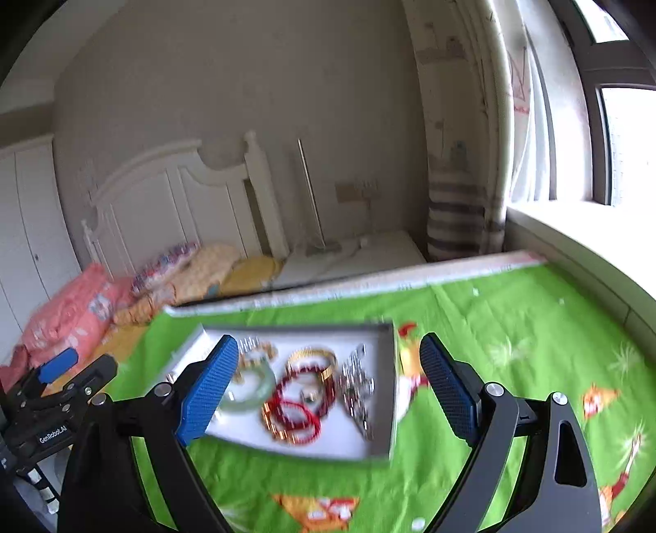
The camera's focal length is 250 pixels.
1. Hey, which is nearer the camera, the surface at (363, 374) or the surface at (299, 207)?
That would be the surface at (363, 374).
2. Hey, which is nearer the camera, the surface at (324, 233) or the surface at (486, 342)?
That would be the surface at (486, 342).
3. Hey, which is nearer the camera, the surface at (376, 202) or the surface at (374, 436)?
That would be the surface at (374, 436).
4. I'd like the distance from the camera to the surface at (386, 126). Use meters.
It's about 0.895 m away.
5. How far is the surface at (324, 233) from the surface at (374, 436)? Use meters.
I get 0.977 m.
